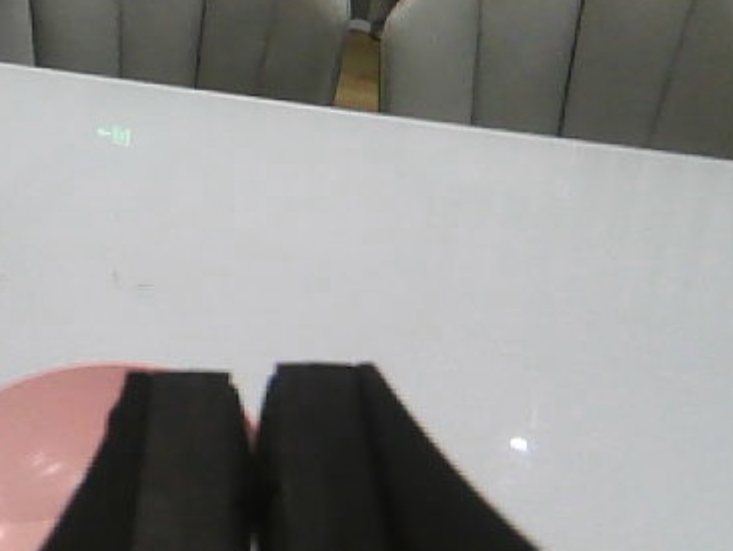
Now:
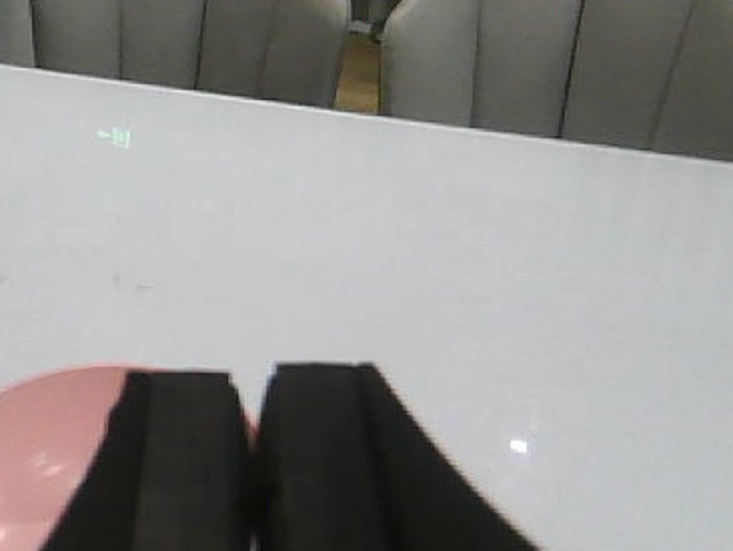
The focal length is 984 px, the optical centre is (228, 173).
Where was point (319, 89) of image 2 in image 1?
[318, 87]
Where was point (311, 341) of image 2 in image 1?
[311, 340]
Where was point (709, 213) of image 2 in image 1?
[710, 211]
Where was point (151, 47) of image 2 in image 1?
[150, 45]
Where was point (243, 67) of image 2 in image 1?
[243, 65]
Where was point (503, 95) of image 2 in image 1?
[503, 93]
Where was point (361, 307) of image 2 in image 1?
[361, 305]
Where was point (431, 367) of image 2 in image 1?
[431, 366]
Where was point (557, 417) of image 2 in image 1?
[557, 416]
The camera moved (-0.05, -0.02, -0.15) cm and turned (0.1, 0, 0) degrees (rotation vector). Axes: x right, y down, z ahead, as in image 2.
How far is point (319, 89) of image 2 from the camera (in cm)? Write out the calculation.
In image 1: (318, 87)
Lens distortion: small
Corrected for the turn = (318, 87) rotated by (-0.1, 0, 0) degrees = (318, 89)
Parallax in x = 318 - 319 = -1 px, too small to triangulate
Estimated depth ≈ 135.0 cm
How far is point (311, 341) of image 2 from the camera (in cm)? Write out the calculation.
In image 1: (311, 340)
Lens distortion: small
Corrected for the turn = (311, 340) rotated by (-0.1, 0, 0) degrees = (311, 342)
Parallax in y = 342 - 341 = 1 px, too small to triangulate
Estimated depth ≈ 58.3 cm
